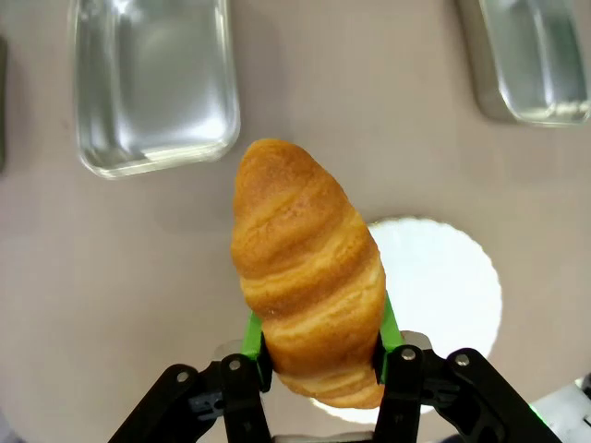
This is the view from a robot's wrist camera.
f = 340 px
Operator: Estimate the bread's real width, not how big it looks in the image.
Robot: around 51 mm
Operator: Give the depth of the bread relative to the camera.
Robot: around 110 mm
